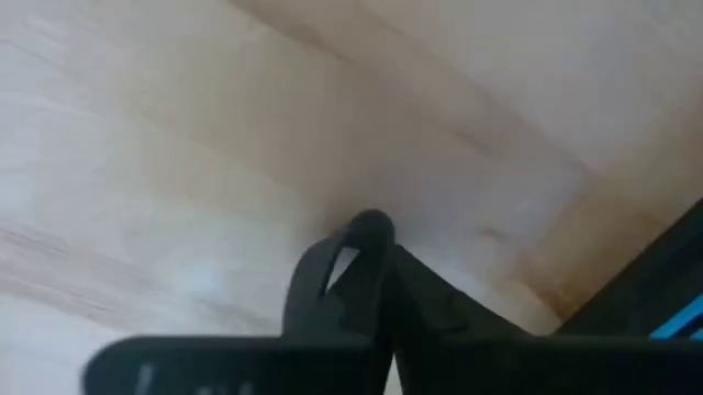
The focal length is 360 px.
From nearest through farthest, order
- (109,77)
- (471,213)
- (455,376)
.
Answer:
(455,376), (109,77), (471,213)

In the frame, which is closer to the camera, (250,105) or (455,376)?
(455,376)

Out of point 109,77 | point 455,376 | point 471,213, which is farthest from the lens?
point 471,213

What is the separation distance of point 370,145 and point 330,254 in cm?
3.0

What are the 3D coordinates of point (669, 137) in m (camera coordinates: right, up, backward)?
(0.084, 0.015, -0.093)

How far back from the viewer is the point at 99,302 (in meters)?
0.107

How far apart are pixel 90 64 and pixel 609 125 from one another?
123 millimetres

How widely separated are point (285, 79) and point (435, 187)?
47 millimetres

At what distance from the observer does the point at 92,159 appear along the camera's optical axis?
8.6 cm

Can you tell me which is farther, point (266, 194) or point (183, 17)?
point (266, 194)

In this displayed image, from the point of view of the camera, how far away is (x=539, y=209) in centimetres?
10.1

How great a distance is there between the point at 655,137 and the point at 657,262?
0.037 meters

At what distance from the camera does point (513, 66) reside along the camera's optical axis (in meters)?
0.082

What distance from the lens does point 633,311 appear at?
0.342 ft

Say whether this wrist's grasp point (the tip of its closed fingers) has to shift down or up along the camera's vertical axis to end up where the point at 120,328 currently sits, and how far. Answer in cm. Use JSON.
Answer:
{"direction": "down", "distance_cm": 2.4}

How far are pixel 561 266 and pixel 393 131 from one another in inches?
2.82

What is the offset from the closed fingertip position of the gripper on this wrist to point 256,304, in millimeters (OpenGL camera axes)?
(-40, -15, -2)

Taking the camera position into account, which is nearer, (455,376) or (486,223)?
(455,376)

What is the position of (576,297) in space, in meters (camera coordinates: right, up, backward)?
(0.075, -0.034, -0.118)

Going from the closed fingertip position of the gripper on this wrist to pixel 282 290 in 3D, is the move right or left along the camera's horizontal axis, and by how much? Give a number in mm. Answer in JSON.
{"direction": "left", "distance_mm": 31}

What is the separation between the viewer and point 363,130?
0.285ft

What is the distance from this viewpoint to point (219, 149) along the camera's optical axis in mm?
87

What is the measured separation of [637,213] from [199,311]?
0.135m

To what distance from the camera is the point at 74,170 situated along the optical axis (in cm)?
8.7

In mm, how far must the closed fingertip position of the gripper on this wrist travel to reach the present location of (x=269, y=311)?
40

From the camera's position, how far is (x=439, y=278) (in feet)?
0.247

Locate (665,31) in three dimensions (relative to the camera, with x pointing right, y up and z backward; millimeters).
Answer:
(71, 37, -80)
